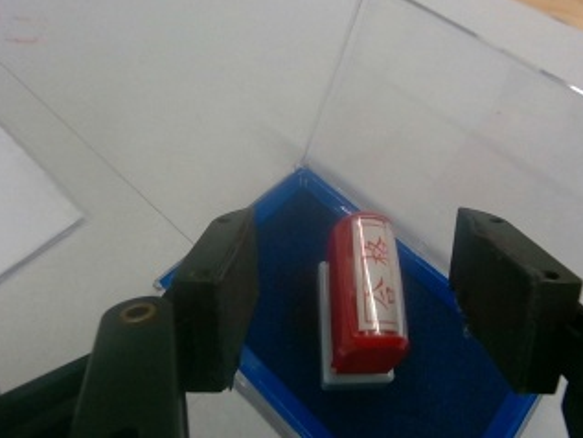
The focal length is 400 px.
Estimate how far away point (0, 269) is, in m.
0.172
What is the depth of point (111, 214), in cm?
19.1
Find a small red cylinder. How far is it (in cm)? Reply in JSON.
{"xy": [370, 341], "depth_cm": 11.9}
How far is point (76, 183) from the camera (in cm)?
19.9
